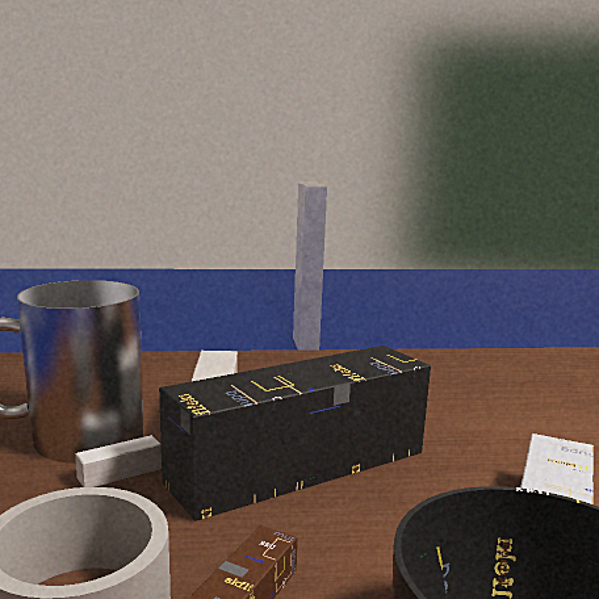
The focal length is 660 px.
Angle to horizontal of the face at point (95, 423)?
89°

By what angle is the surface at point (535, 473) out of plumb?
90°

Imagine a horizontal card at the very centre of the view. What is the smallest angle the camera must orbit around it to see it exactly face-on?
76°

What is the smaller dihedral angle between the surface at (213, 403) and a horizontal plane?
1°

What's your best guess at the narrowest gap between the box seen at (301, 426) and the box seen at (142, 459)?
0.7 inches

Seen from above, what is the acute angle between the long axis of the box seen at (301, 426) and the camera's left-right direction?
34°

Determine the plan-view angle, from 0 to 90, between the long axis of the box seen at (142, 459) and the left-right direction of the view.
35°

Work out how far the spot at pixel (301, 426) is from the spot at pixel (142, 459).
4.7 inches

